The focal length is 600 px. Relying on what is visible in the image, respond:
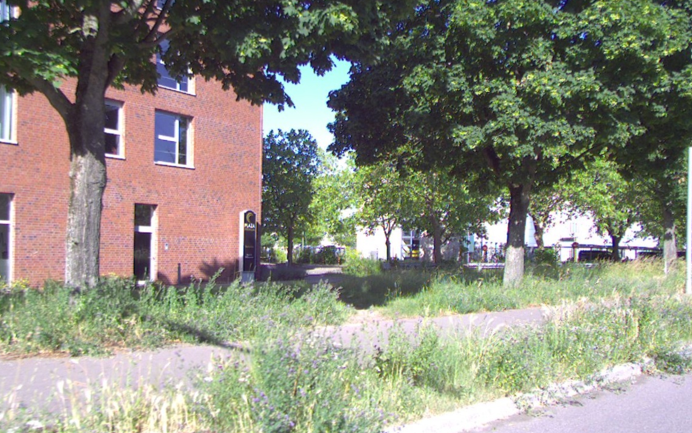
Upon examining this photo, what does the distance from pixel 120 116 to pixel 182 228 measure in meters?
5.01

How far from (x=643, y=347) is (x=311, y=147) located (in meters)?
39.1

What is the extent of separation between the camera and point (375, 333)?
8764 millimetres

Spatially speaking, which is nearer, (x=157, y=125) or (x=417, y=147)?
(x=417, y=147)

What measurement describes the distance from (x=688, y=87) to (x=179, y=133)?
18.2 metres

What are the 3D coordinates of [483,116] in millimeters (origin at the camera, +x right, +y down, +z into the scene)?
(3525, -2506, 16308)

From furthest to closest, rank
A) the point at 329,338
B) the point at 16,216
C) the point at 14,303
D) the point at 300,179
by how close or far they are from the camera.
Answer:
1. the point at 300,179
2. the point at 16,216
3. the point at 329,338
4. the point at 14,303

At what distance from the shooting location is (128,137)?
22564 millimetres

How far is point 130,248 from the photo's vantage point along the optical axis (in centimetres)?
2244

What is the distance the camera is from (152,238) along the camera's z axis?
23.5 m

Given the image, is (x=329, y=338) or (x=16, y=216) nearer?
(x=329, y=338)

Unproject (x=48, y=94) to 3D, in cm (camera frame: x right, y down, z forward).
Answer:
(-414, -164, 805)

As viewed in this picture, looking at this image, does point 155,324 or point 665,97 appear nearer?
point 155,324

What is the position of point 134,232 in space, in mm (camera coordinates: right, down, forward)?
(-9626, 699, 26461)

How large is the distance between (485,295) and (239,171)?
1676 cm

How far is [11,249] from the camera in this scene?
1906 cm

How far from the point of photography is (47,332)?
658cm

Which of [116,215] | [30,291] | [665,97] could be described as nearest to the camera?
[30,291]

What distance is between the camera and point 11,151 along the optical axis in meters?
19.0

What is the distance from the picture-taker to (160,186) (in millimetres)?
23662

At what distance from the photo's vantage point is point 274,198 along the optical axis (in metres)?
44.7

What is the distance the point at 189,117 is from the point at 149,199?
413cm

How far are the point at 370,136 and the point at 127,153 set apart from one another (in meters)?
9.73
